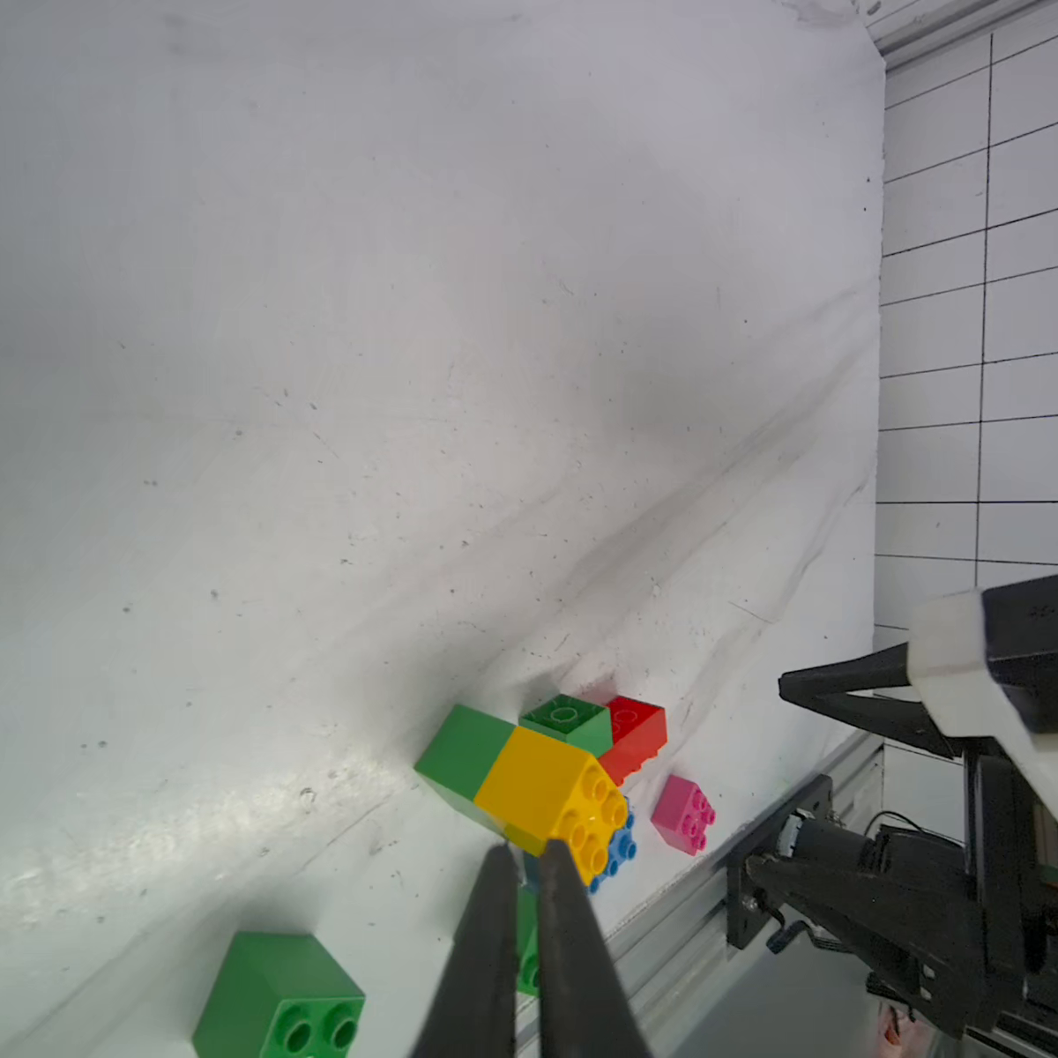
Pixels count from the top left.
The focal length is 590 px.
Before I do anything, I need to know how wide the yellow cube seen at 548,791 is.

1.9 inches.

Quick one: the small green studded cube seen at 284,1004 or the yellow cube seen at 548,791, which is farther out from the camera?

The yellow cube.

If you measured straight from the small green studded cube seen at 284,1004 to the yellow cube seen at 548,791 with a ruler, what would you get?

6.0 inches.

